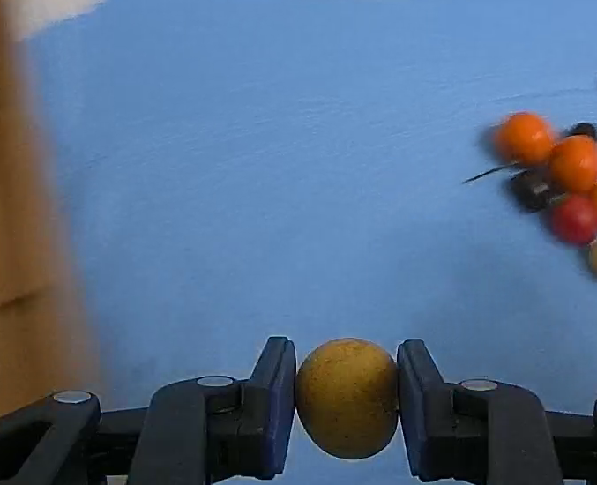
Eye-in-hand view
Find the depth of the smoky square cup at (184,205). Not in view
Find a small yellow fruit and give the pixel. (347,412)
Report the depth value at the blue cloth at (279,181). 0.392 m
